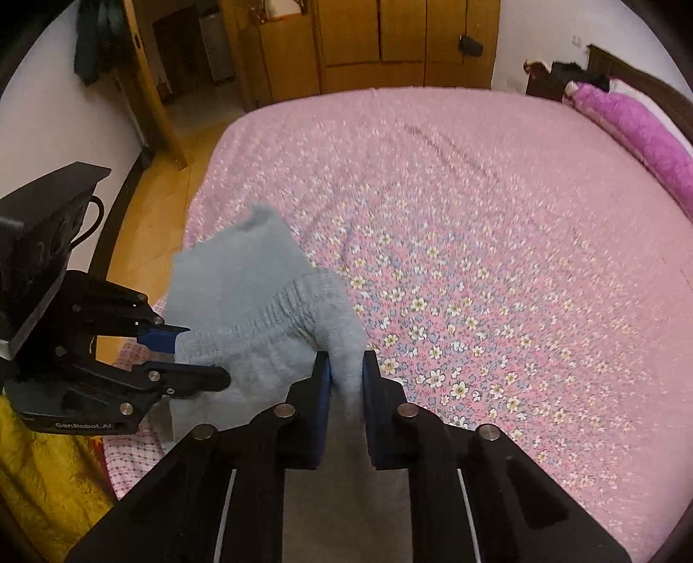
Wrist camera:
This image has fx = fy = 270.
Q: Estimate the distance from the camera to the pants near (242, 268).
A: Approximately 19.1 cm.
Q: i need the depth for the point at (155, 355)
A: Maybe 17.5 cm.
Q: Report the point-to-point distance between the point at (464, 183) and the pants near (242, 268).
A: It's about 24.0 cm.
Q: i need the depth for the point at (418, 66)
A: Roughly 151.1 cm from the viewpoint.
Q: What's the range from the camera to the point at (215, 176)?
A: 30.3 cm.
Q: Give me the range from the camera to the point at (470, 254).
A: Roughly 20.3 cm from the viewpoint.
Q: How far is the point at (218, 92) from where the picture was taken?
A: The point at (218, 92) sits about 257.6 cm away.
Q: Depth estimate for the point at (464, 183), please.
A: It's 25.8 cm away.
